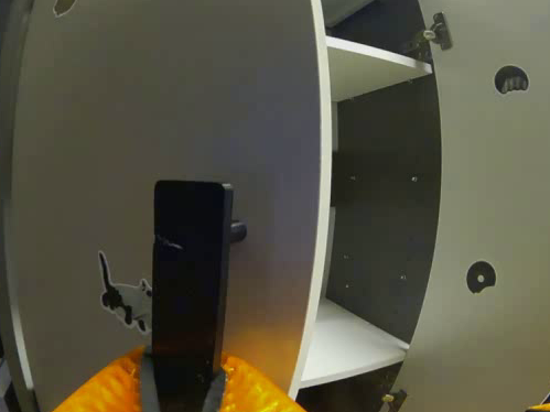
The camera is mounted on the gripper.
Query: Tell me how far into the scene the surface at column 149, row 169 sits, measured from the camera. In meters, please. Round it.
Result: 0.12 m
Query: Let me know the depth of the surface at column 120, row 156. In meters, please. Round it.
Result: 0.12 m
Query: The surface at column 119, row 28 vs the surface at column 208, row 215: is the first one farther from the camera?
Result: yes
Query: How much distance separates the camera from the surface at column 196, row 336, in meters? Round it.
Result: 0.09 m
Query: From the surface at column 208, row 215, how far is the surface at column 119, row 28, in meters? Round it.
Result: 0.10 m
